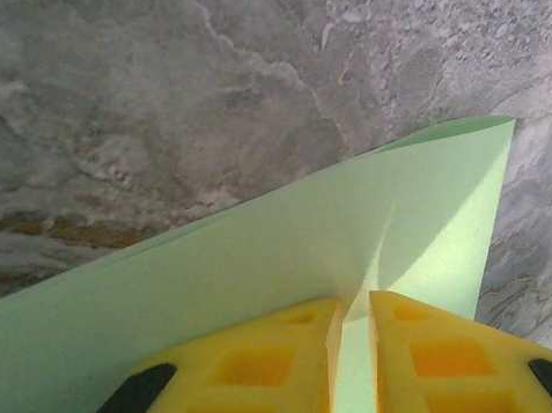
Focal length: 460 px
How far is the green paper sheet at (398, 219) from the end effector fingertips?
23 millimeters
